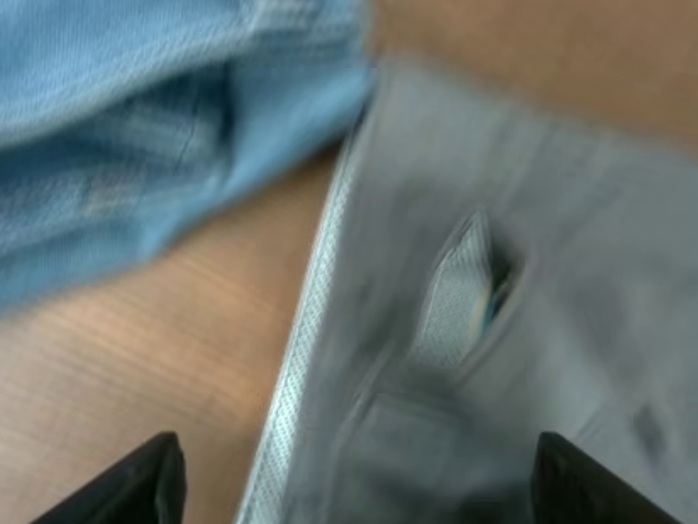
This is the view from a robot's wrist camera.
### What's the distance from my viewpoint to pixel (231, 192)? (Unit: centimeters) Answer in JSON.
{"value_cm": 14.7}

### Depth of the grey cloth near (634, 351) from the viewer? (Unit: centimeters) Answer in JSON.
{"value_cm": 21.0}

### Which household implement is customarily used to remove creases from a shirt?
A clothes iron

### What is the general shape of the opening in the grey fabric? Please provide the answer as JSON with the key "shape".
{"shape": "elongated, narrowing to a point at the upper end"}

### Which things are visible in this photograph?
A piece of blue denim, a grey fabric item and two dark gripper tips are visible on a brown surface.

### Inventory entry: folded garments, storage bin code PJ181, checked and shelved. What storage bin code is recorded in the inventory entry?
The recorded storage bin code is PJ181.

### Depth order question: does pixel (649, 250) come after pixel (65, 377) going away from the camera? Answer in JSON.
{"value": true}

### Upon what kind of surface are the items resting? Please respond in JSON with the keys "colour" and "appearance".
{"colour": "brown", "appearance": "wood-like"}

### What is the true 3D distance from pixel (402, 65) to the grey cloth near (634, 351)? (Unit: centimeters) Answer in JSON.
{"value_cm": 14.0}

